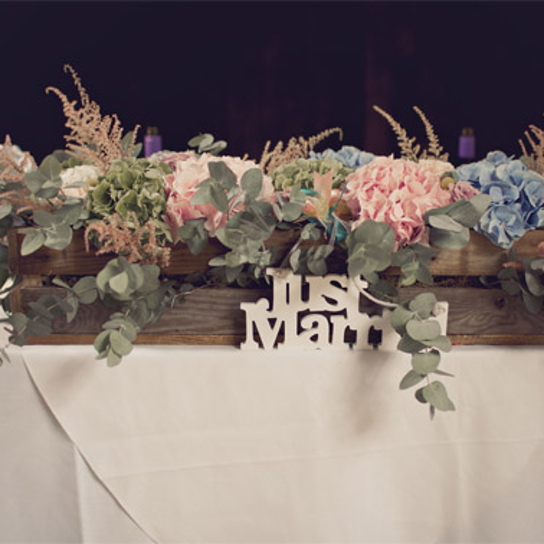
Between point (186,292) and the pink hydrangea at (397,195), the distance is thirty-four centimetres.
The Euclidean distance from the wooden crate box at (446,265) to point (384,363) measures seventeen centimetres.
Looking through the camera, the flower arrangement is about one hundred fourteen centimetres away.
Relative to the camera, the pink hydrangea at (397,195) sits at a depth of one hundred thirteen centimetres.
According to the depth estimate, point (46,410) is one hundred twenty-one centimetres from the camera.
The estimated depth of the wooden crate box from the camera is one hundred twenty-one centimetres.
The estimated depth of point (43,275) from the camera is one hundred twenty-two centimetres.
